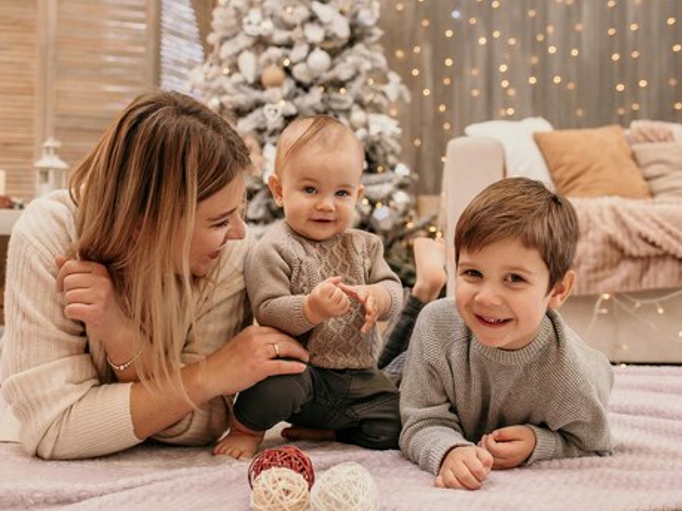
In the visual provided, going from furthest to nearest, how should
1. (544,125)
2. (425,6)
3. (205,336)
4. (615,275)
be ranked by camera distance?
1. (425,6)
2. (544,125)
3. (615,275)
4. (205,336)

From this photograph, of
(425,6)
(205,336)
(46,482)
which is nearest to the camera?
(46,482)

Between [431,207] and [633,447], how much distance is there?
3.33 metres

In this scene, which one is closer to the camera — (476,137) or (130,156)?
(130,156)

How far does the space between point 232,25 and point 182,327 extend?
2935 millimetres

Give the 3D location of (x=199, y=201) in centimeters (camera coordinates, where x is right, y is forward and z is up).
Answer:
(-21, 135, 8)

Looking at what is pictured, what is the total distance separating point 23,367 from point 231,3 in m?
2.98

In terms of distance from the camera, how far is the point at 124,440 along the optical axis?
1.44 metres

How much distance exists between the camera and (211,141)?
135 cm

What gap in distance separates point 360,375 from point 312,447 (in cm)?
16

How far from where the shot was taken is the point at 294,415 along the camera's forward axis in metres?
1.64

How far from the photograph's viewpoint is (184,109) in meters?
1.37

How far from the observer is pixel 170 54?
16.0ft

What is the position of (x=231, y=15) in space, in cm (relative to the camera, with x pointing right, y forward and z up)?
(-51, 411, 111)

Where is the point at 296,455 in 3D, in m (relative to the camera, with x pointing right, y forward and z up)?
(-0.06, 1.21, -0.27)

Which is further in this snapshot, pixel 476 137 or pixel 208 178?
pixel 476 137

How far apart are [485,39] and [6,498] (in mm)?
4201

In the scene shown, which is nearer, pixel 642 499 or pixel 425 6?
pixel 642 499

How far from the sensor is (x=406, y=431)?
4.96ft

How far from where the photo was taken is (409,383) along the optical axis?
1529 millimetres

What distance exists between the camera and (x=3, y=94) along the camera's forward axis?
4.60 meters

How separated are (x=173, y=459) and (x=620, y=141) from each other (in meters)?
2.88

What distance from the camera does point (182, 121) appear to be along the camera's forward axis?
1.34 meters
